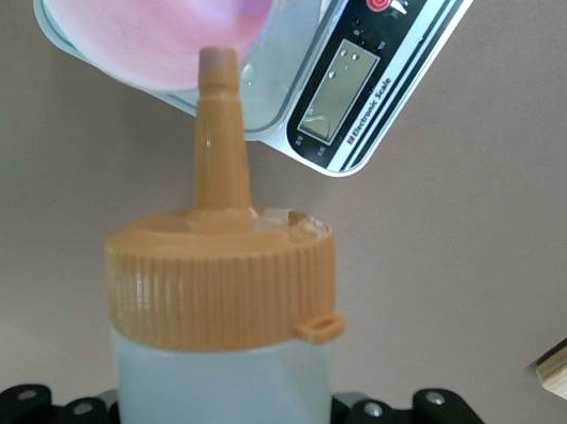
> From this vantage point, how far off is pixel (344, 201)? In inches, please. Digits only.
11.1
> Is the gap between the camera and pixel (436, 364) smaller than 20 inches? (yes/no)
yes
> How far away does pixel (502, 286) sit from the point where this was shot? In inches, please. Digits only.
11.4
